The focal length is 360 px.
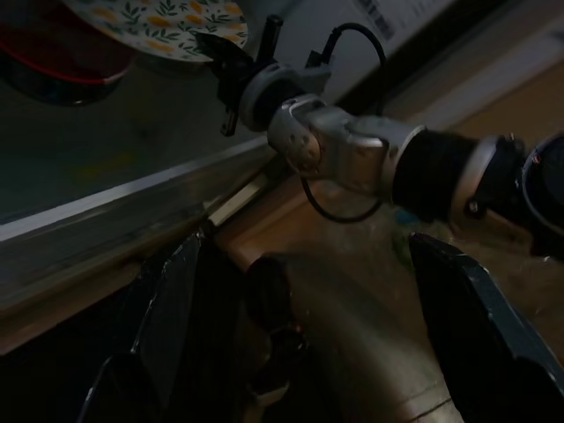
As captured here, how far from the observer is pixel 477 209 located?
198 millimetres

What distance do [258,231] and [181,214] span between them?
0.13 meters

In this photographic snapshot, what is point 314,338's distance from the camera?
0.38 meters

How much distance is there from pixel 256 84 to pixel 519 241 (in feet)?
0.69

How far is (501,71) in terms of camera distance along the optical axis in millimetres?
327

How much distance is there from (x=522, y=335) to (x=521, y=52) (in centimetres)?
34.0

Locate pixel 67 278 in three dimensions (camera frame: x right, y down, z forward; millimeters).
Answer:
(-303, 97, 497)

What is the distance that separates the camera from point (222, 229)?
0.66 m

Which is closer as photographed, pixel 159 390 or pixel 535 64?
pixel 159 390

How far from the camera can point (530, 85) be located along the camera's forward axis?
0.32 meters

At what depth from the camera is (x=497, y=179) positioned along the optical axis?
191mm

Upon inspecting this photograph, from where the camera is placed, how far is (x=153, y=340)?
0.07m

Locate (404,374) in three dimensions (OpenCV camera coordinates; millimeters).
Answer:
(99, 139, 299)

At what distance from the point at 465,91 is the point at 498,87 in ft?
0.09

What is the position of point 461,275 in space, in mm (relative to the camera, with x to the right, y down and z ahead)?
(39, 15, 80)

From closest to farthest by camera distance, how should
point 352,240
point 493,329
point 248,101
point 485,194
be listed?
point 493,329, point 485,194, point 248,101, point 352,240

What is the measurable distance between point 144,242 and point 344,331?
355mm

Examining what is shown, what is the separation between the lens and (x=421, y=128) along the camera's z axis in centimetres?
22.4

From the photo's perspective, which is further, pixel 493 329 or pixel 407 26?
pixel 407 26

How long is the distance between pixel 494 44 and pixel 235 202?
415 millimetres

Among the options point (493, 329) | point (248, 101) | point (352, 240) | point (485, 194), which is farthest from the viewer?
point (352, 240)

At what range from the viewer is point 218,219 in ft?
2.13

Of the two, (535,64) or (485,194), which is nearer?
(485,194)
